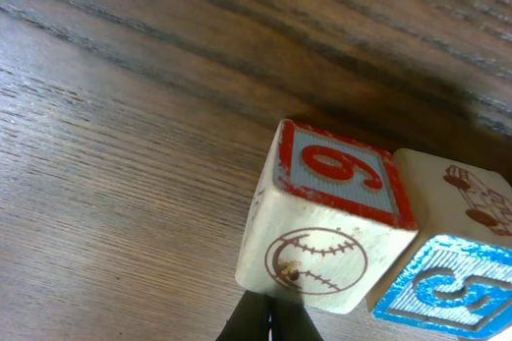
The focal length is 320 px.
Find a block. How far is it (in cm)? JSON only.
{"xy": [329, 231], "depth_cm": 5.8}
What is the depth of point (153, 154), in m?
0.088
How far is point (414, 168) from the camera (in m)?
0.071
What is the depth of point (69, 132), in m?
0.086
